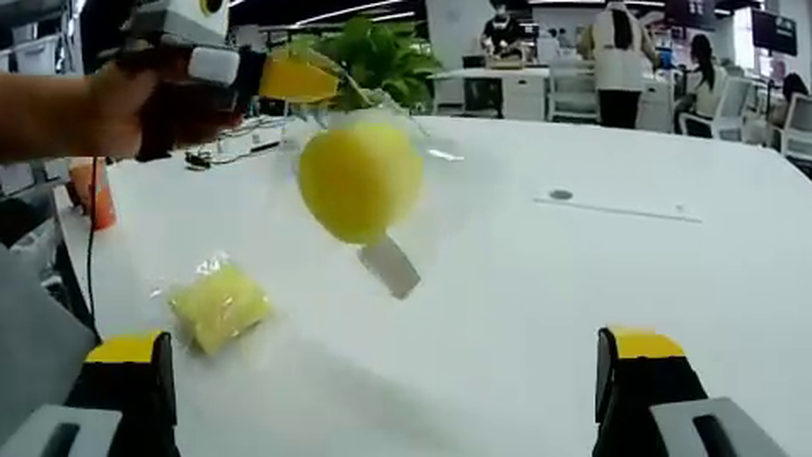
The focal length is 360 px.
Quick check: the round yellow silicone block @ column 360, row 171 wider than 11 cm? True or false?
false
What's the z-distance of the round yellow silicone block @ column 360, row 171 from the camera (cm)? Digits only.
20.2
